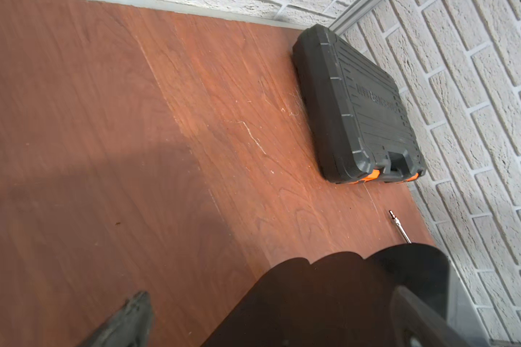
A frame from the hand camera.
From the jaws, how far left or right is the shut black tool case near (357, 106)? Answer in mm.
From here, 145mm to the right.
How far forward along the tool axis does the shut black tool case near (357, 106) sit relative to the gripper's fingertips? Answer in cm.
Looks like 35.2cm.
